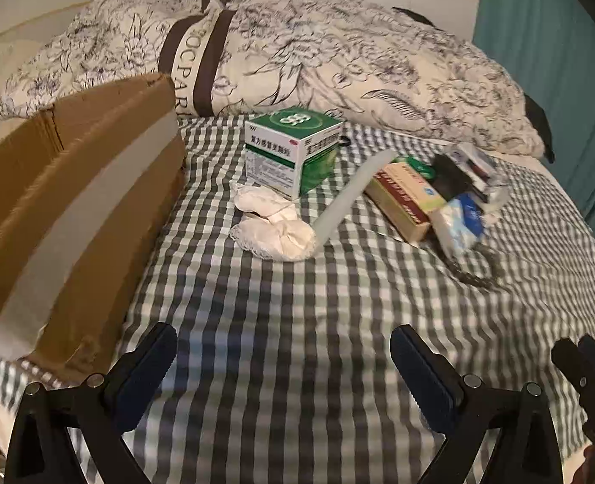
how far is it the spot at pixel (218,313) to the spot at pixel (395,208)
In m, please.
Approx. 0.205 m.

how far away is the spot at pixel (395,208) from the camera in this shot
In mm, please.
Approx. 266 mm.

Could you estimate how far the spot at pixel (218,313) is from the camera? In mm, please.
Approx. 192 mm.

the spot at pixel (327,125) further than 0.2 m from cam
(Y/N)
Y.

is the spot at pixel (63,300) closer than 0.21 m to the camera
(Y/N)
Y.

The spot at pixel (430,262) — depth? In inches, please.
Approx. 9.5 in.

